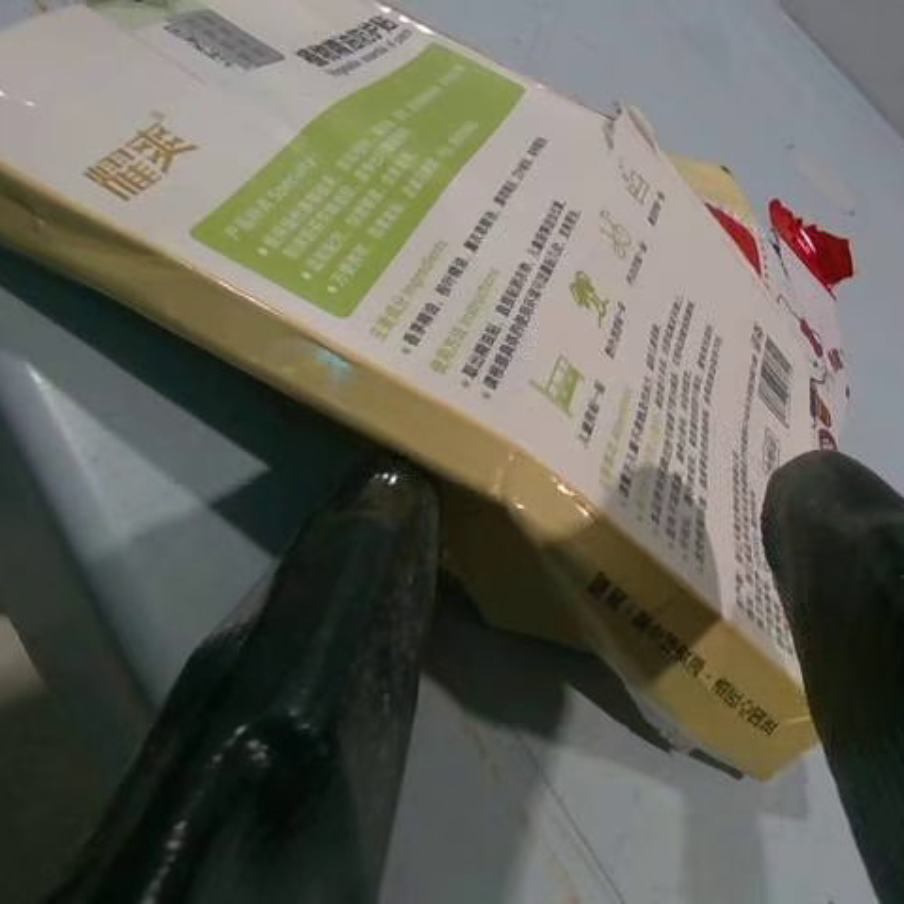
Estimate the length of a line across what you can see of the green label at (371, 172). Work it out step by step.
Physical size ≈ 2.4 cm
Edges: (311, 125), (425, 214)
Apparent size = √((425 - 311)² + (214 - 125)²) = 145 px
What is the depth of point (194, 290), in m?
0.098
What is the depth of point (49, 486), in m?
0.095
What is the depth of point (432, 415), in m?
0.100
